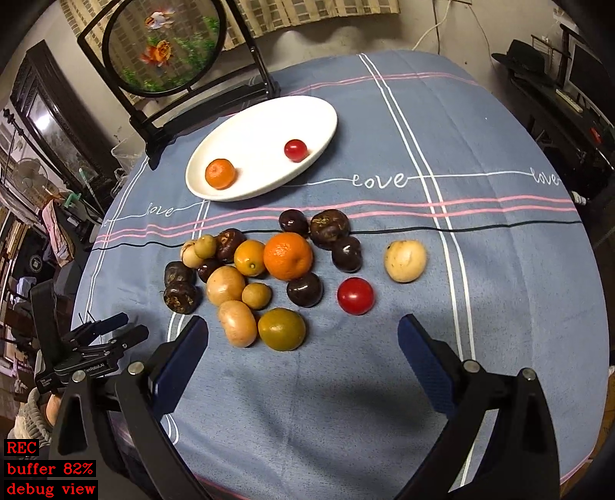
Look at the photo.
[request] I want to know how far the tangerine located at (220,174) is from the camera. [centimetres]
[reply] Close to 30.8 cm.
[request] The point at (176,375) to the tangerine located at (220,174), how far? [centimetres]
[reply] Looks like 29.0 cm.
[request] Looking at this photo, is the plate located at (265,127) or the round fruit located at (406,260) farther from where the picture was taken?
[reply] The more distant is the plate.
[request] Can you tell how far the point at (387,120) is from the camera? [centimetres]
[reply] Approximately 29.9 cm.
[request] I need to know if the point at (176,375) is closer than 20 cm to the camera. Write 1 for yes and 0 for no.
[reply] 1
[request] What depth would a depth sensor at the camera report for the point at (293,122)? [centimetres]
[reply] Around 35.9 cm.
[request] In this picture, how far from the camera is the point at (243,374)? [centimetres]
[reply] About 20.1 cm from the camera.
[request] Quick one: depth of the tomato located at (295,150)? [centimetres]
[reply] Maybe 28.9 cm.
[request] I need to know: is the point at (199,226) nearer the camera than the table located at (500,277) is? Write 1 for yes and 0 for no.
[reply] 0
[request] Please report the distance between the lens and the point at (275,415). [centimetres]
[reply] Looks like 17.3 cm.
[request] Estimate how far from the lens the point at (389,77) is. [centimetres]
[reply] 35.1 cm or so.
